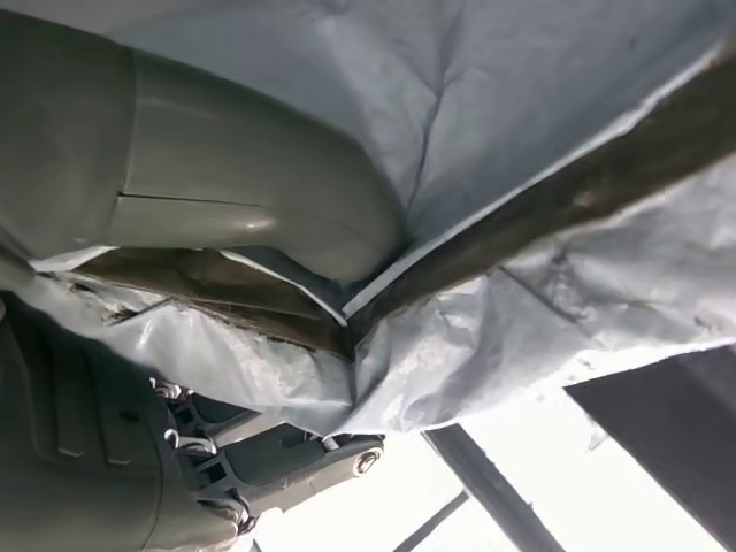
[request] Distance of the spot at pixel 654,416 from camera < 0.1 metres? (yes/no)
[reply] no
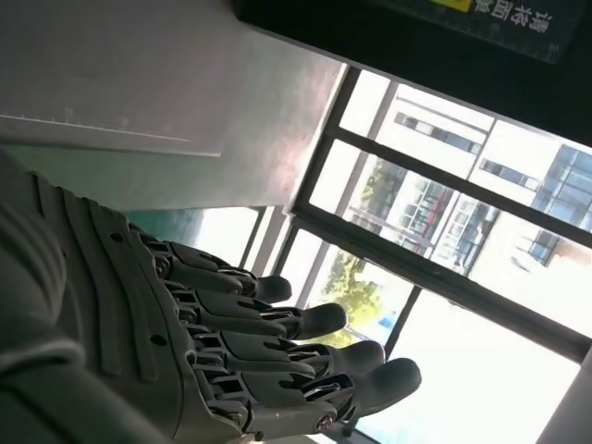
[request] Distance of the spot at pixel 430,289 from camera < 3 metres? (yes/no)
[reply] yes
